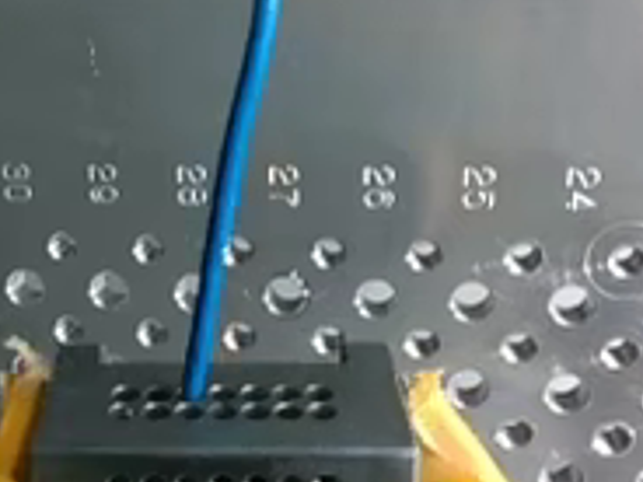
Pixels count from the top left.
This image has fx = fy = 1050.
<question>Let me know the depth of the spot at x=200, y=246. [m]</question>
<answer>approximately 0.229 meters</answer>
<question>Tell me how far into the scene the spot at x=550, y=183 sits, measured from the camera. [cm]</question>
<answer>approximately 22.0 centimeters</answer>
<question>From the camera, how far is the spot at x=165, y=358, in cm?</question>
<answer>approximately 23.8 centimeters</answer>
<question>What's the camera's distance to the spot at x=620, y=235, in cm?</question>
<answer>approximately 22.2 centimeters</answer>
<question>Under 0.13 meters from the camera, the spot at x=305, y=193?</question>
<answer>nope</answer>
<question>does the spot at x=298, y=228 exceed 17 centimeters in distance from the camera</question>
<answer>yep</answer>
